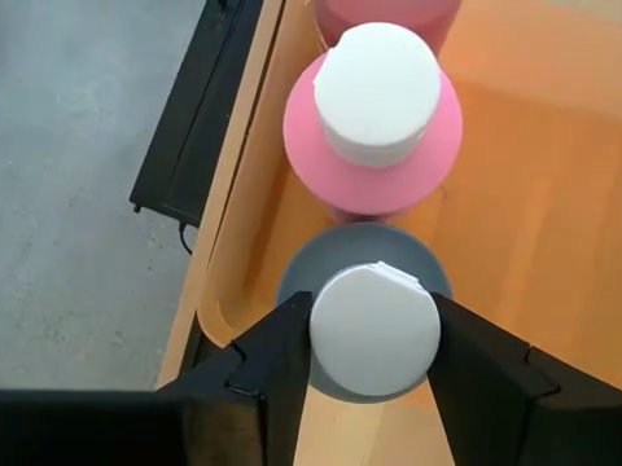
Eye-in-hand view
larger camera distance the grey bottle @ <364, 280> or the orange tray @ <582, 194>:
The orange tray.
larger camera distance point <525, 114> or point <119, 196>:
Point <119, 196>.
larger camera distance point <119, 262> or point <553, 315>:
Point <119, 262>.
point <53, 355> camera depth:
1.16 m.
